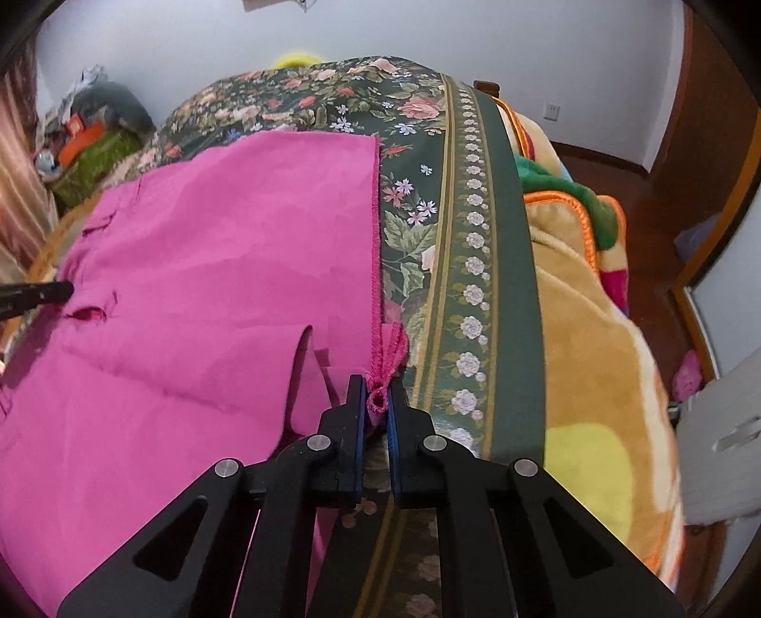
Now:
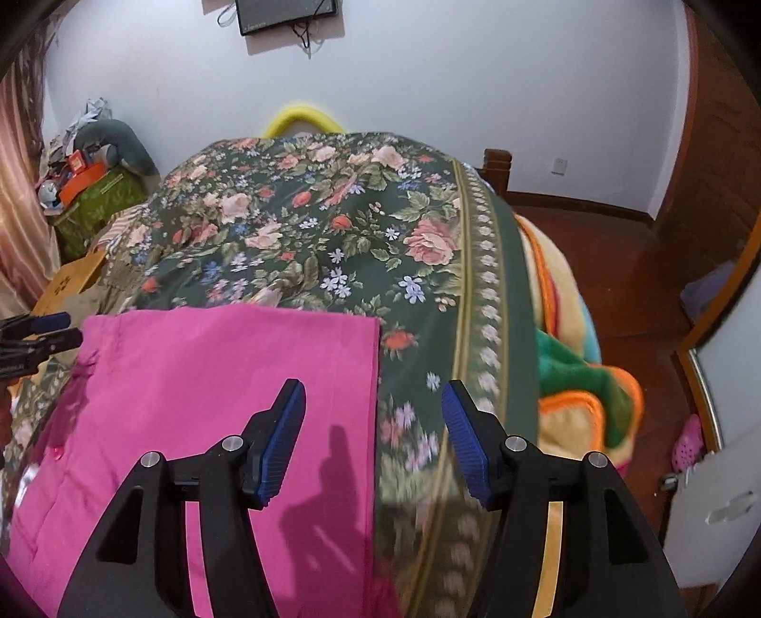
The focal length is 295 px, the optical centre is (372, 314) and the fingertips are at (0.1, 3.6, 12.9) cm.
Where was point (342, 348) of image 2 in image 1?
[348, 153]
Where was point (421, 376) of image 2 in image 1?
[416, 166]
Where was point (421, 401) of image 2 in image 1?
[417, 180]
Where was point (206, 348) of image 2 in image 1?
[228, 163]
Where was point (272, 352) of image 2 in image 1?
[287, 162]
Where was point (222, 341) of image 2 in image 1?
[244, 159]
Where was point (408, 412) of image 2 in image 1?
[407, 184]
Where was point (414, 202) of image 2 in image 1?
[405, 88]
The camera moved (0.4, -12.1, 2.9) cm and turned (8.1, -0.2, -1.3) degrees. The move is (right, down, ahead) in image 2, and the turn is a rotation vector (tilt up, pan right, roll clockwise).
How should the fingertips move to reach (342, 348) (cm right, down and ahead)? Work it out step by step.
Match in image 1: (348, 153)
Lens distortion: too large to triangulate
Depth ≈ 19.4 cm
Right of the camera = (x − centre x) × depth ÷ focal length = (342 − 372) × 19.4 ÷ 295 = -2.0 cm
Down from the camera = (y − centre y) × depth ÷ focal length = (348 − 314) × 19.4 ÷ 295 = 2.2 cm
From the fingertips = (right, down, depth) − fingertips = (-2.0, 2.2, 19.4) − (0.1, 3.6, 12.9) = (-2.1, -1.4, 6.5) cm
Would the fingertips close on that exact spot? no
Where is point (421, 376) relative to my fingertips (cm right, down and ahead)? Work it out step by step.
Match in image 1: (416, 166)
Lens distortion: too large to triangulate
Depth ≈ 18.5 cm
Right of the camera = (x − centre x) × depth ÷ focal length = (421 − 372) × 18.5 ÷ 295 = 3.1 cm
Down from the camera = (y − centre y) × depth ÷ focal length = (376 − 314) × 18.5 ÷ 295 = 3.9 cm
From the fingertips = (right, down, depth) − fingertips = (3.1, 3.9, 18.5) − (0.1, 3.6, 12.9) = (3.0, 0.3, 5.6) cm
Would the fingertips close on that exact spot? no
